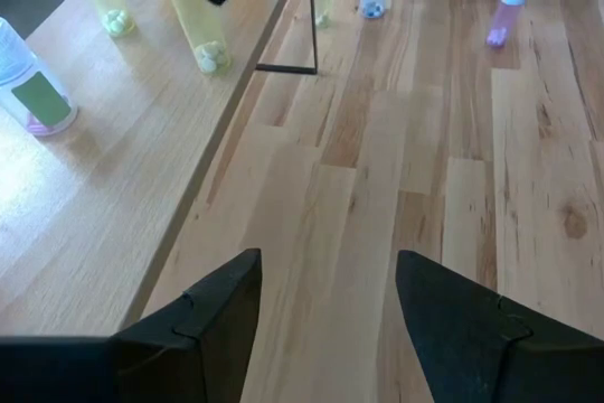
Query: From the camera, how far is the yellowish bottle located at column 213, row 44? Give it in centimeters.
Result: ~24.7 centimeters
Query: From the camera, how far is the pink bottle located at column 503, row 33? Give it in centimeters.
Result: ~43.5 centimeters
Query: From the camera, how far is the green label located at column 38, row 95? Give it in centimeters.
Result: ~20.7 centimeters
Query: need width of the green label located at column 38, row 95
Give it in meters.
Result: ~0.018 meters
